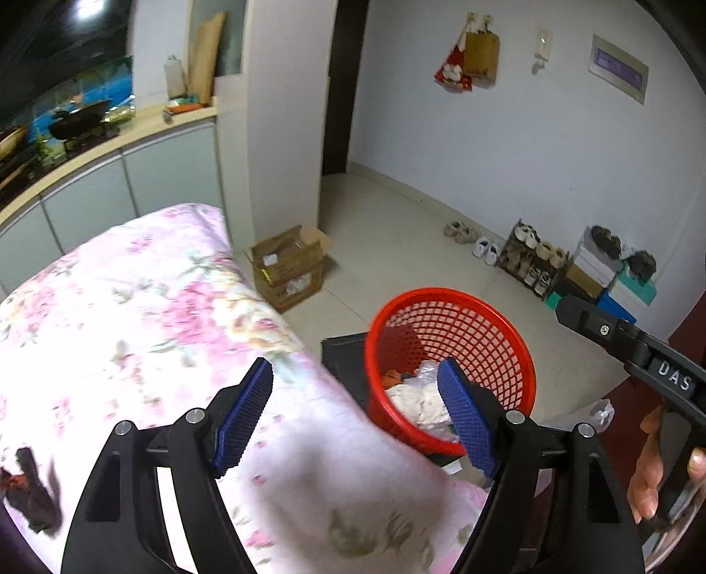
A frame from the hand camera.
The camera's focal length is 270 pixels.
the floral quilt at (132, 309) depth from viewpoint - 0.230 meters
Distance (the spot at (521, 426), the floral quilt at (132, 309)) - 0.340 meters
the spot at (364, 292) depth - 1.269 meters
